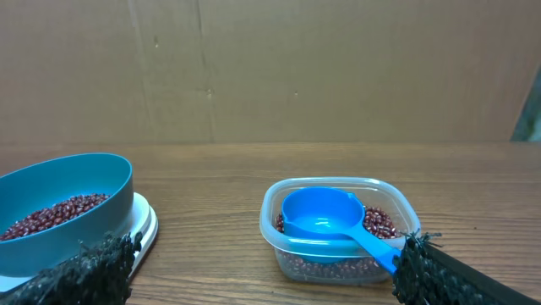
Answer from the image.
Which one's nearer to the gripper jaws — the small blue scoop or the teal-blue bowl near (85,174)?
the small blue scoop
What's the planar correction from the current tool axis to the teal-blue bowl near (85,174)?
left 0.251 m, then down 0.112 m
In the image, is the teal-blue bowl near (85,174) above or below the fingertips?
above
